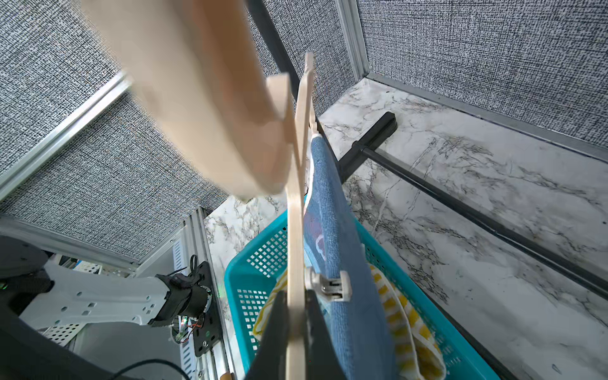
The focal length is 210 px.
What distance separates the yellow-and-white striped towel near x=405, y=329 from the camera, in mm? 258 mm.
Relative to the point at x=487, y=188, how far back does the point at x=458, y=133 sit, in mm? 78 mm.
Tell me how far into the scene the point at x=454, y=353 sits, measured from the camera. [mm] 240 mm.
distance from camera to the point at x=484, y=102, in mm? 468 mm.
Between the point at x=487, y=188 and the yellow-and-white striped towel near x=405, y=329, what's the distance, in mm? 297 mm.
